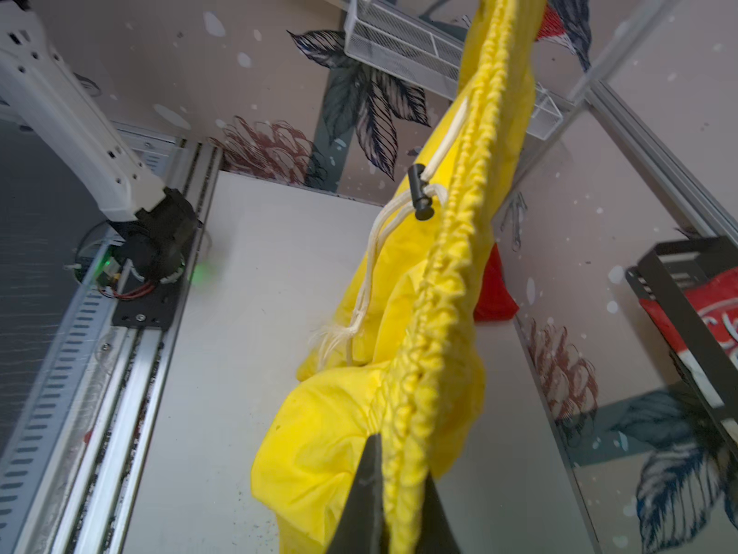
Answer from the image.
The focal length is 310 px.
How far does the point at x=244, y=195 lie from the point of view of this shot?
68.5 centimeters.
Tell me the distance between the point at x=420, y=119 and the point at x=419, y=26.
18.4 centimeters.
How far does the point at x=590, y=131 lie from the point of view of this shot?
65.7 centimeters.
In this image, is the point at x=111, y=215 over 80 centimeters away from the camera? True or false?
False.
